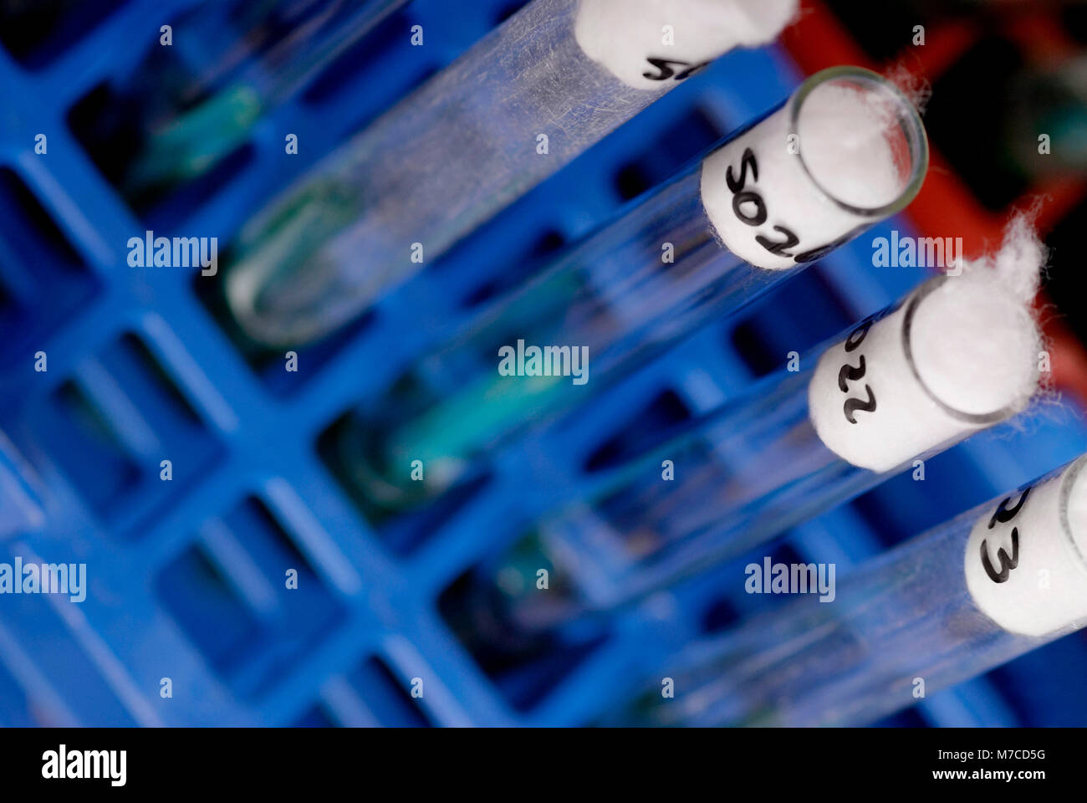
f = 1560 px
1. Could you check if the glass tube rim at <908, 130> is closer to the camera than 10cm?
Nope
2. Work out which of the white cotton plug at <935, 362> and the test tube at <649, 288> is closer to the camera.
The white cotton plug is nearer.
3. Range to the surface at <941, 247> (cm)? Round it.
Close to 20cm.
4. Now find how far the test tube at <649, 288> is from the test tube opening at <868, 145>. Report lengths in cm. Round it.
About 4cm.
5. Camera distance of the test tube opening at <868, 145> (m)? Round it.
The camera is 0.15m from the test tube opening at <868, 145>.
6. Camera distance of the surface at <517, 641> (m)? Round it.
That's 0.21m.
